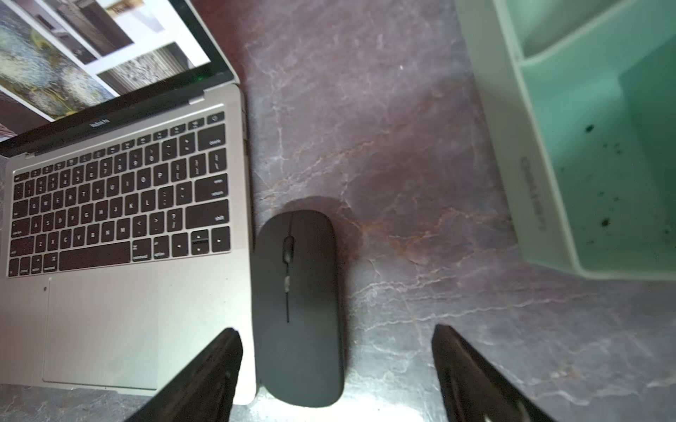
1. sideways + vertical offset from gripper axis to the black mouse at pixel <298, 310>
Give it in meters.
left by 0.024 and down by 0.034
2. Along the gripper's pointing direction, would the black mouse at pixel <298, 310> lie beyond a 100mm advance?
No.
